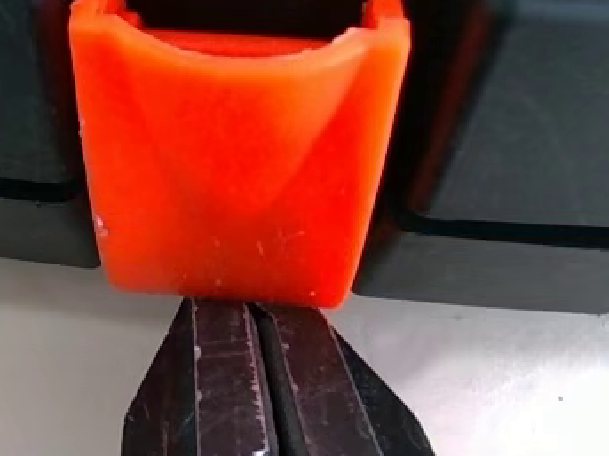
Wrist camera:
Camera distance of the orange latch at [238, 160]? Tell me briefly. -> 0.063 metres, roughly.
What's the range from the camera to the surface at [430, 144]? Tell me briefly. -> 0.067 metres.
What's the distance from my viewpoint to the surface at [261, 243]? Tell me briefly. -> About 0.071 metres from the camera.
